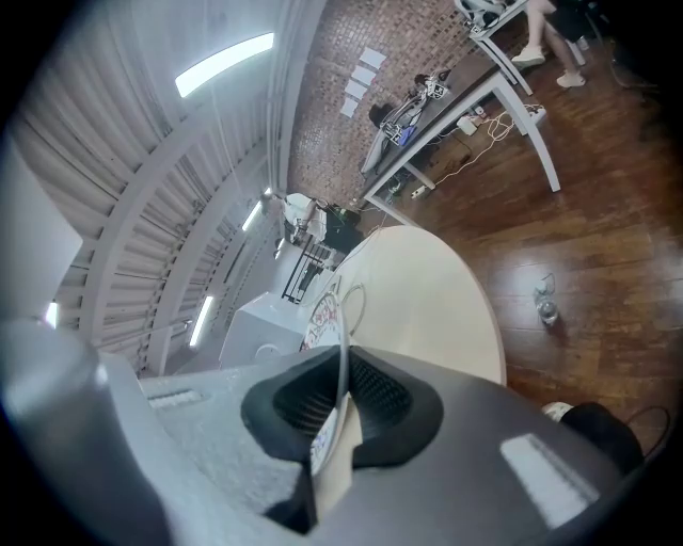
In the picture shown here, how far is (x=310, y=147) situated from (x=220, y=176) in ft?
5.879

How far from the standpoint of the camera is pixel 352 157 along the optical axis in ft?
8.884

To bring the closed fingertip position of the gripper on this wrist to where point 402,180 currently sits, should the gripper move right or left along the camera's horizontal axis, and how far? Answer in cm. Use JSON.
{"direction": "right", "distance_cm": 88.7}

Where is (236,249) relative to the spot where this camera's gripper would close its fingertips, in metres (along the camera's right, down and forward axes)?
(-2.972, -0.614, 3.794)

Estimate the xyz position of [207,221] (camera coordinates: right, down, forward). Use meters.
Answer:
(-2.299, -0.806, 2.149)

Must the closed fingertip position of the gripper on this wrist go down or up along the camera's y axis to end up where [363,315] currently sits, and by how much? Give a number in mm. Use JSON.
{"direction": "down", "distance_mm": 62}

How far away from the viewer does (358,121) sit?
1.987 m

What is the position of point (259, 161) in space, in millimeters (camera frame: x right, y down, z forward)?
(-1671, -2110, 2586)

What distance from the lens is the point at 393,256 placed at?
1.260 ft

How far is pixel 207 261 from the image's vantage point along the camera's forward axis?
300.6 cm

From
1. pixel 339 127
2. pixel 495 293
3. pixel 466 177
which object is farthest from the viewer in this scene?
pixel 339 127

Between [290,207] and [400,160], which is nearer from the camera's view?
[400,160]

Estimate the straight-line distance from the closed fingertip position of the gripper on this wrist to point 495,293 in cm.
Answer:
95.0

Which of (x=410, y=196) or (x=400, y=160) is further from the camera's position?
(x=410, y=196)

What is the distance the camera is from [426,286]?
24.4 centimetres

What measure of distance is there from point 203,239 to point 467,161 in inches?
142.19

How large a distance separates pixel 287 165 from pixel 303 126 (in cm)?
126.6

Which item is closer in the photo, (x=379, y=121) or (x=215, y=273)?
(x=379, y=121)

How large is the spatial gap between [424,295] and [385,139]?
1.097 meters

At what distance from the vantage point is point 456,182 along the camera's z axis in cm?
119.1

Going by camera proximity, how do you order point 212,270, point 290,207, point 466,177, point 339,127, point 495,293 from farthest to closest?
point 212,270 > point 339,127 > point 290,207 > point 466,177 > point 495,293

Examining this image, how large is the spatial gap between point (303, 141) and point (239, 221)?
8.404 feet

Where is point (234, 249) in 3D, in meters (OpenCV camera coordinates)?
(-3.028, -0.559, 3.869)

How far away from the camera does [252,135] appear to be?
225.3 centimetres

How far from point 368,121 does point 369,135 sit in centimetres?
26.1

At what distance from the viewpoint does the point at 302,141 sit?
2.669m

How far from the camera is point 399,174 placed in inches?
87.72
